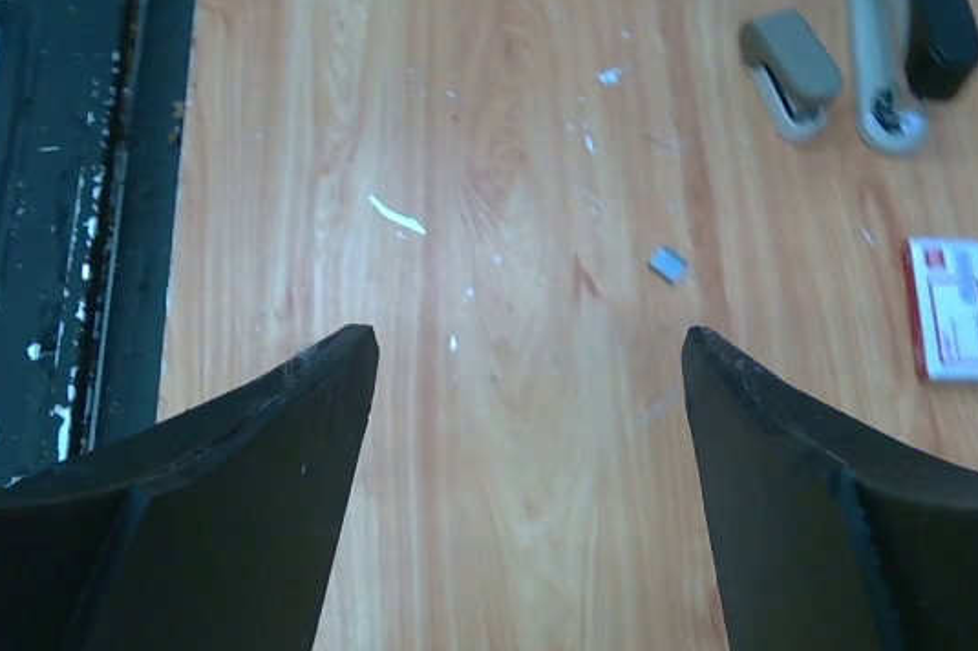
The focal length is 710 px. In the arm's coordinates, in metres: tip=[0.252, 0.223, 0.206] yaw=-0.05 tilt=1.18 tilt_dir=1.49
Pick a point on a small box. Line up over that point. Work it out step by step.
Small box: pixel (947, 271)
Going straight down, the gripper lands at: (511, 421)
Offset right in the picture ≈ 0.214 m
Offset up in the picture ≈ 0.072 m
Picture right, in the arm's axes = (cos(yaw), sin(yaw)) = (cos(-0.05), sin(-0.05)) = (0.999, -0.050)
Picture up, in the arm's axes = (-sin(yaw), cos(yaw)) = (0.050, 0.999)
Move = offset right · picture right + offset up · picture up = 0.214 · (0.999, -0.050) + 0.072 · (0.050, 0.999) = (0.217, 0.061) m
Goal = tip + move = (0.252, 0.223) + (0.217, 0.061) = (0.469, 0.284) m
Distance to move = √(0.217² + 0.061²) = 0.225 m
Lined up already (within 0.02 m)? 0.225 ≥ 0.02, so no
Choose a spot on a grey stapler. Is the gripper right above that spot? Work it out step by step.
Grey stapler: pixel (796, 75)
Going straight down, the gripper lands at: (511, 421)
Offset right in the picture ≈ 0.135 m
Offset up in the picture ≈ 0.163 m
Picture right, in the arm's axes = (cos(yaw), sin(yaw)) = (cos(-0.05), sin(-0.05)) = (0.999, -0.050)
Picture up, in the arm's axes = (-sin(yaw), cos(yaw)) = (0.050, 0.999)
Move = offset right · picture right + offset up · picture up = 0.135 · (0.999, -0.050) + 0.163 · (0.050, 0.999) = (0.143, 0.156) m
Goal = tip + move = (0.252, 0.223) + (0.143, 0.156) = (0.395, 0.379) m
Distance to move = √(0.143² + 0.156²) = 0.212 m
Lined up (within 0.02 m)? 0.212 ≥ 0.02, so no
